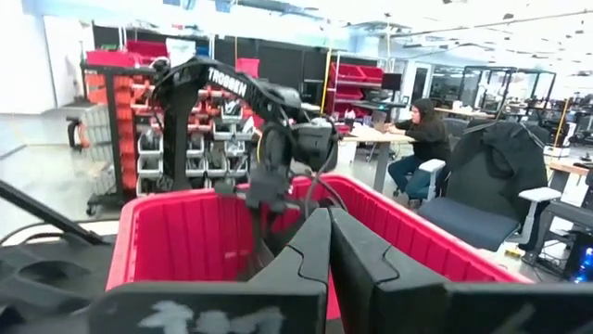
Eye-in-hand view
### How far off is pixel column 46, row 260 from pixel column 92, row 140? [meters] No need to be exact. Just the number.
2.26

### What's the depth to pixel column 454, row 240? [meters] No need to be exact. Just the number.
0.41

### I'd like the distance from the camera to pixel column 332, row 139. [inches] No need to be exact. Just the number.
20

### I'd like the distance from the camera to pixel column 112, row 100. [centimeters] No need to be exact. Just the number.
224

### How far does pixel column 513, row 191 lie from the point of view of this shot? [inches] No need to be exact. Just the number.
70

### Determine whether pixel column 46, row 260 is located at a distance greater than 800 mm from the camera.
No.

